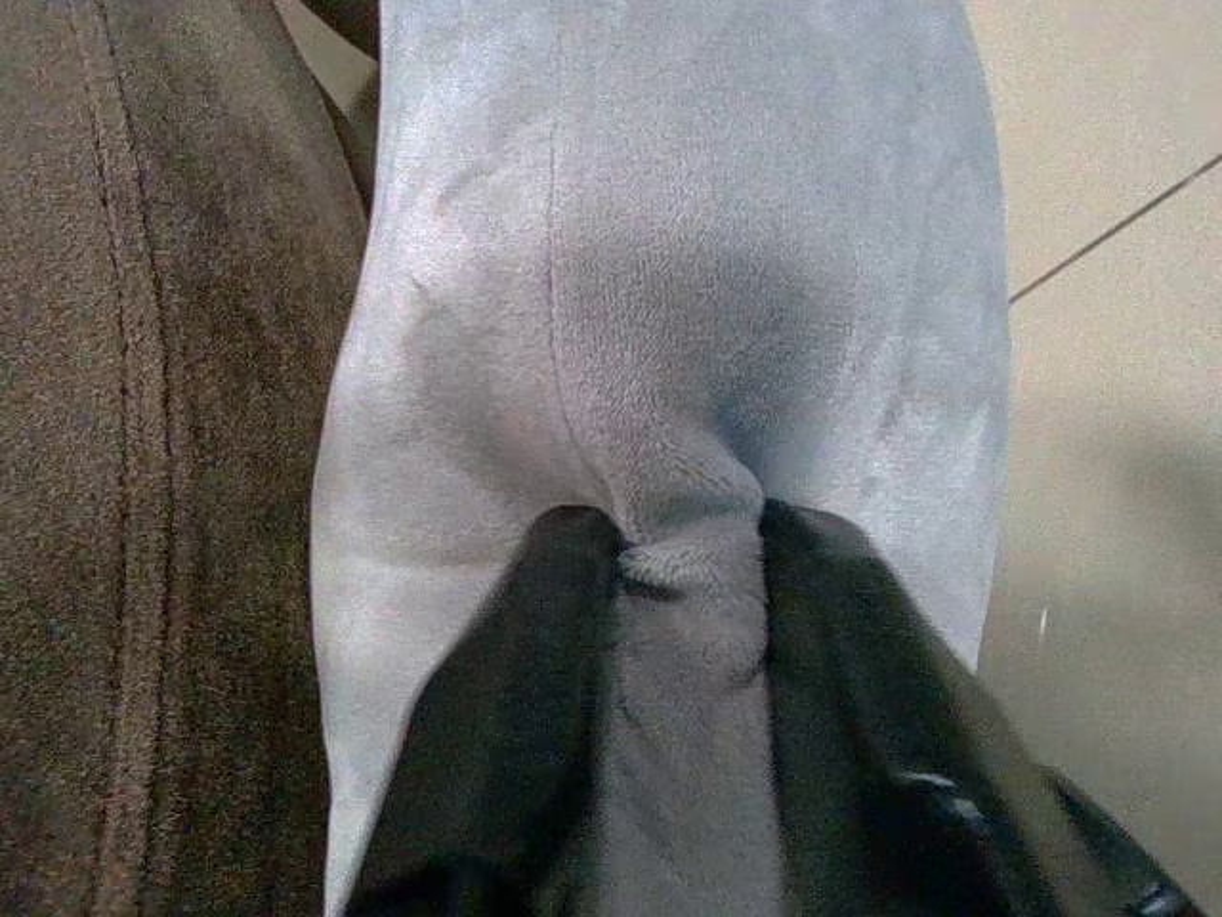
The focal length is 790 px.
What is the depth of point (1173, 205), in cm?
44.7
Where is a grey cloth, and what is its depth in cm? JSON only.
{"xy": [684, 272], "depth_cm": 8.8}
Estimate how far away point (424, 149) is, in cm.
10.4
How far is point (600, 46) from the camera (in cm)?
9.5
